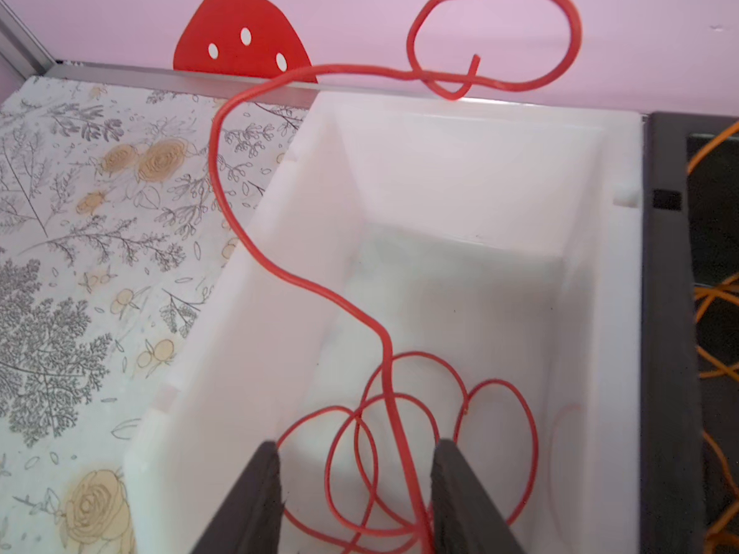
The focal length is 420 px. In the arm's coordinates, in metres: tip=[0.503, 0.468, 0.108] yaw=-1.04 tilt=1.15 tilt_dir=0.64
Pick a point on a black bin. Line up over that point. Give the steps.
Black bin: at (667, 317)
Spot straight below the gripper: (400, 511)
Error right in the image ≈ 0.078 m
Error up in the image ≈ 0.028 m
Image right, in the arm's axes = (cos(yaw), sin(yaw)) = (cos(-1.04), sin(-1.04)) = (0.506, -0.862)
Image up, in the arm's axes = (-sin(yaw), cos(yaw)) = (0.862, 0.506)
Move = error right * image right + error up * image up = 0.078 * (0.506, -0.862) + 0.028 * (0.862, 0.506) = (0.064, -0.053) m
New position = tip + move = (0.503, 0.468) + (0.064, -0.053) = (0.567, 0.415) m
Length of the move = sqrt(0.064^2 + (-0.053)^2) = 0.083 m
Already lined up (within 0.02 m)? 0.083 >= 0.02, so no
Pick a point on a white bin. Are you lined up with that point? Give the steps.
White bin: at (601, 251)
Spot straight below the gripper: (400, 511)
Error right in the image ≈ 0.071 m
Error up in the image ≈ 0.049 m
Image right, in the arm's axes = (cos(yaw), sin(yaw)) = (cos(-1.04), sin(-1.04)) = (0.506, -0.862)
Image up, in the arm's axes = (-sin(yaw), cos(yaw)) = (0.862, 0.506)
Move = error right * image right + error up * image up = 0.071 * (0.506, -0.862) + 0.049 * (0.862, 0.506) = (0.078, -0.036) m
New position = tip + move = (0.503, 0.468) + (0.078, -0.036) = (0.581, 0.432) m
Length of the move = sqrt(0.078^2 + (-0.036)^2) = 0.086 m
Lined up (within 0.02 m)? 0.086 >= 0.02, so no
